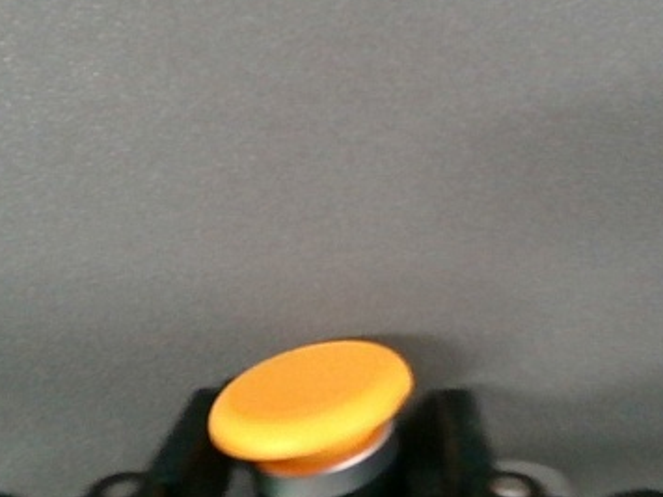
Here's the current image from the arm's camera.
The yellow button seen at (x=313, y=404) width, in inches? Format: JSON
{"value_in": 1.5}

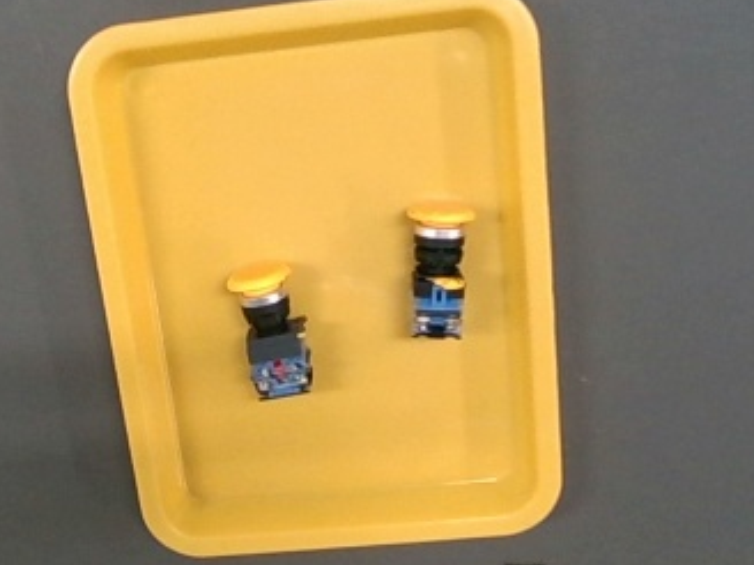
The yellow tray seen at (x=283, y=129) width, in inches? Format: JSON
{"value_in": 10.4}

